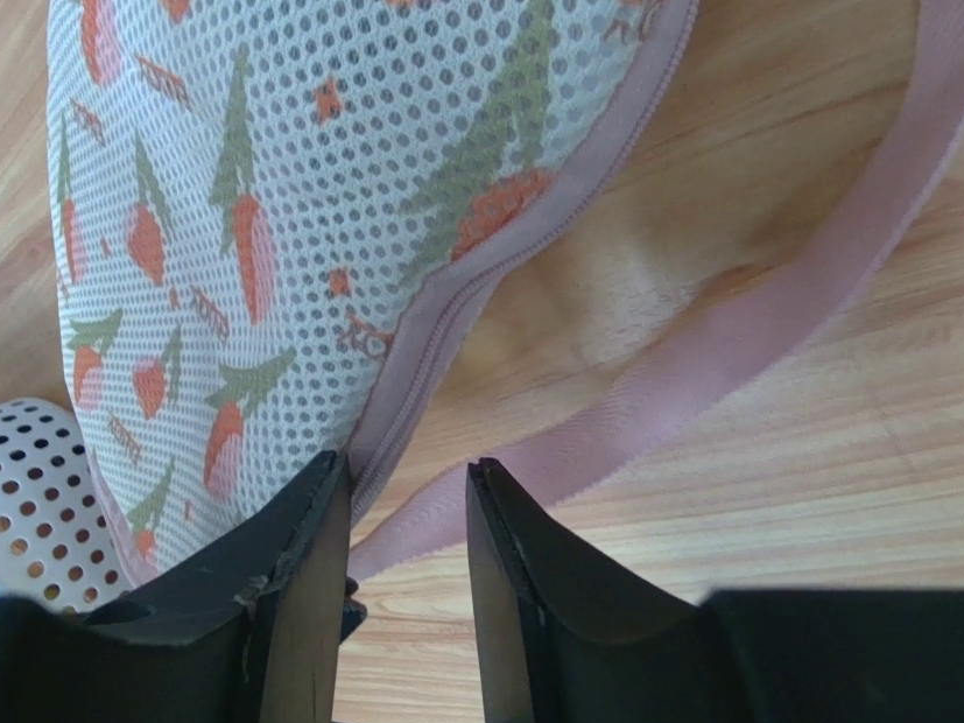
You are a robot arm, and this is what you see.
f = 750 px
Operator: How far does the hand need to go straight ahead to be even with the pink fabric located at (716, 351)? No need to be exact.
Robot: about 3 cm
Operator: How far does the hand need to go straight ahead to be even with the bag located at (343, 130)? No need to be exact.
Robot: about 3 cm
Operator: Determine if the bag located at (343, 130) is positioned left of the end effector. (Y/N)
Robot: Y
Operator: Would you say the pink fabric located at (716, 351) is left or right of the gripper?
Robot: right
